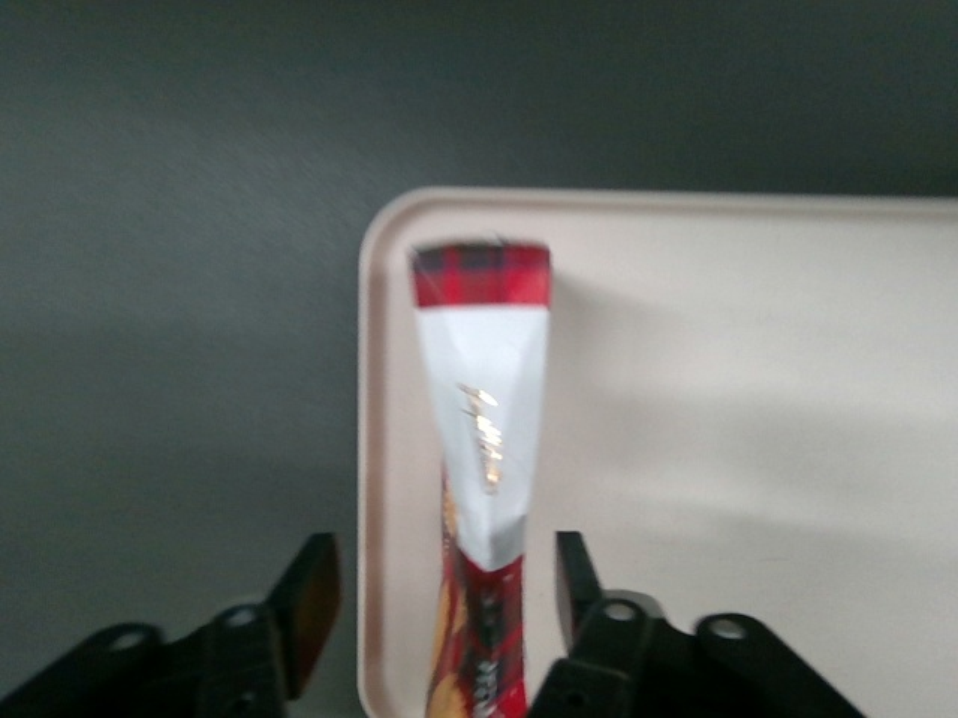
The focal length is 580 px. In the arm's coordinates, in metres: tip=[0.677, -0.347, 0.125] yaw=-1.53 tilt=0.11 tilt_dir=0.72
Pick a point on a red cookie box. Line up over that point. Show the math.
Red cookie box: pixel (484, 389)
Going straight down, the gripper lands at: (442, 545)
Error right in the image ≈ 0.014 m
Error up in the image ≈ 0.046 m
Image right, in the arm's axes = (cos(yaw), sin(yaw)) = (cos(-1.53), sin(-1.53)) = (0.041, -0.999)
Image up, in the arm's axes = (-sin(yaw), cos(yaw)) = (0.999, 0.041)
Move = error right × image right + error up × image up = 0.014 × (0.041, -0.999) + 0.046 × (0.999, 0.041) = (0.047, -0.012) m
Goal = tip + move = (0.677, -0.347) + (0.047, -0.012) = (0.724, -0.359) m
Distance to move = √(0.047² + (-0.012)²) = 0.049 m
Lined up before moving (within 0.02 m)? 0.049 ≥ 0.02, so no
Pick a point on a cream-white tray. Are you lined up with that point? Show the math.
Cream-white tray: pixel (747, 449)
Going straight down, the gripper lands at: (442, 545)
Error right in the image ≈ 0.127 m
Error up in the image ≈ 0.003 m
Image right, in the arm's axes = (cos(yaw), sin(yaw)) = (cos(-1.53), sin(-1.53)) = (0.041, -0.999)
Image up, in the arm's axes = (-sin(yaw), cos(yaw)) = (0.999, 0.041)
Move = error right × image right + error up × image up = 0.127 × (0.041, -0.999) + 0.003 × (0.999, 0.041) = (0.008, -0.127) m
Goal = tip + move = (0.677, -0.347) + (0.008, -0.127) = (0.685, -0.474) m
Distance to move = √(0.008² + (-0.127)²) = 0.127 m
Lined up (within 0.02 m)? 0.127 ≥ 0.02, so no
